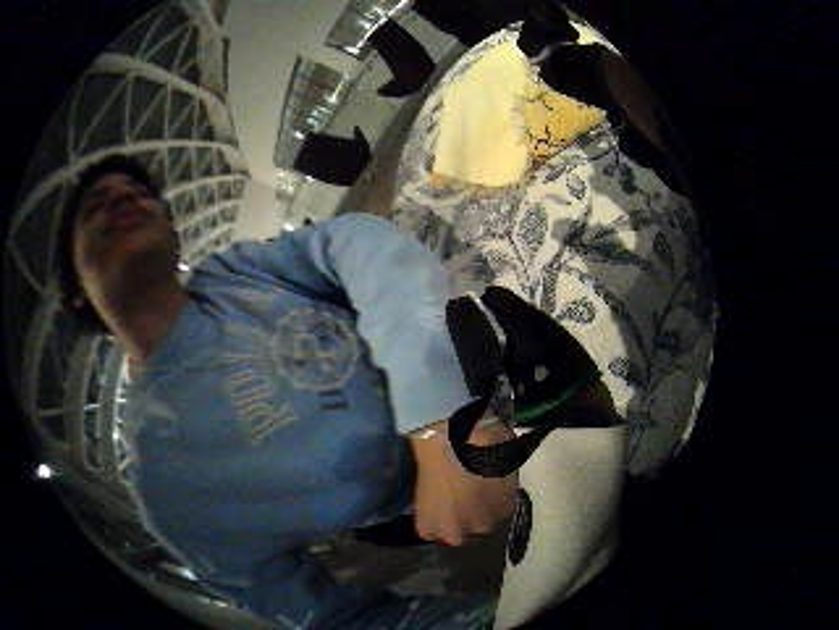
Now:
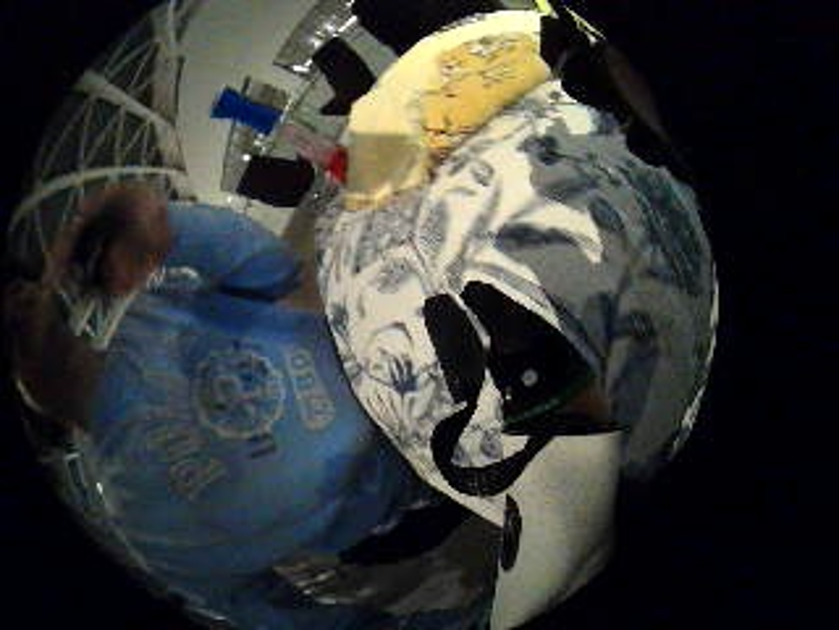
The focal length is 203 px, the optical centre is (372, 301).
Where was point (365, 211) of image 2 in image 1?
[456, 200]
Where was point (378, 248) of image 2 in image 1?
[472, 237]
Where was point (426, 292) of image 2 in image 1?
[522, 286]
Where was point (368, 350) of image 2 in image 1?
hidden
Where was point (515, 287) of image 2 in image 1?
[599, 293]
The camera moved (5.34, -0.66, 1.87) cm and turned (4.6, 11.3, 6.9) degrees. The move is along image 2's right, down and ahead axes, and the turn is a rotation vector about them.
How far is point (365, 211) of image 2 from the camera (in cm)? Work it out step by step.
In image 1: (456, 200)
Lens distortion: too large to triangulate
Estimated depth ≈ 24.9 cm
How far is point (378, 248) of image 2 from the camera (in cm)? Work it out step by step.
In image 1: (472, 237)
Lens distortion: too large to triangulate
Estimated depth ≈ 21.5 cm
